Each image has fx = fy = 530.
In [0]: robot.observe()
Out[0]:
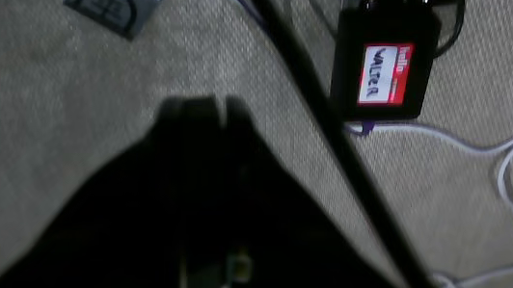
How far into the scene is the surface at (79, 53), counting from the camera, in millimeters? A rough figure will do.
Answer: 620
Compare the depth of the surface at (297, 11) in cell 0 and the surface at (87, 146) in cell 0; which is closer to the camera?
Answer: surface at (297, 11) in cell 0
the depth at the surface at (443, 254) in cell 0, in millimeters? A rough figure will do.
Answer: 928
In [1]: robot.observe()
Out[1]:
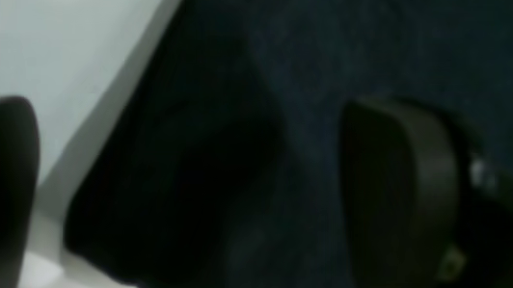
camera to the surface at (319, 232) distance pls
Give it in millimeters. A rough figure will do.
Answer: 151
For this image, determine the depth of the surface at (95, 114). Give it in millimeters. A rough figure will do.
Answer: 123
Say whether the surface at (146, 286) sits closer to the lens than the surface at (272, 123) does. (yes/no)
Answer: Yes
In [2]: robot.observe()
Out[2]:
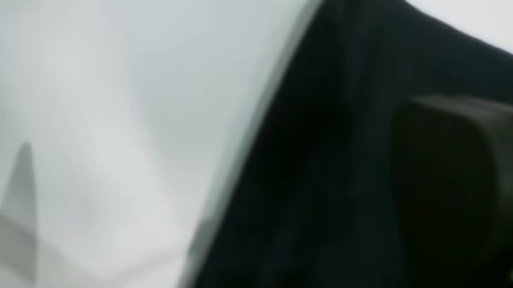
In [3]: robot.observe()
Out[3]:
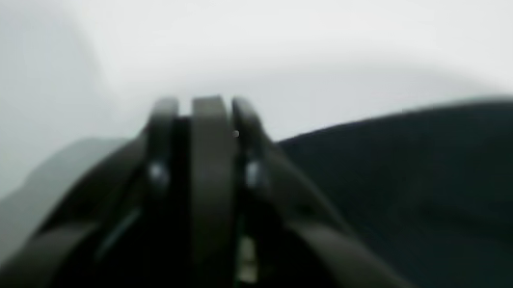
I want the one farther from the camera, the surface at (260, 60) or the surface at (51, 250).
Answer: surface at (260, 60)
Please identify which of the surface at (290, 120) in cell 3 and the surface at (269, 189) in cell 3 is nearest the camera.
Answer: surface at (269, 189) in cell 3
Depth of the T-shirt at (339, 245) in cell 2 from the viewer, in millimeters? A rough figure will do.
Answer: 152
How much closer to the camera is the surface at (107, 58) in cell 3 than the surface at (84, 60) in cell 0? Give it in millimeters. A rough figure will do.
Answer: 462
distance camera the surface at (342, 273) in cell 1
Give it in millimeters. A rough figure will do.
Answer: 152
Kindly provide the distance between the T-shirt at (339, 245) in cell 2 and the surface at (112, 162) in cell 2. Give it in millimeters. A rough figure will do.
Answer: 69
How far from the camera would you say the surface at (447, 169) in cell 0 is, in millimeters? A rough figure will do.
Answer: 814
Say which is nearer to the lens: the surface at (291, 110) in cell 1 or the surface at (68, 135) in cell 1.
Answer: surface at (68, 135) in cell 1
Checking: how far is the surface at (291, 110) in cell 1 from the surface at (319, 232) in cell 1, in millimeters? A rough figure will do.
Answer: 35
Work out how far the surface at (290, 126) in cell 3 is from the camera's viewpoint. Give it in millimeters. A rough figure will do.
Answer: 167
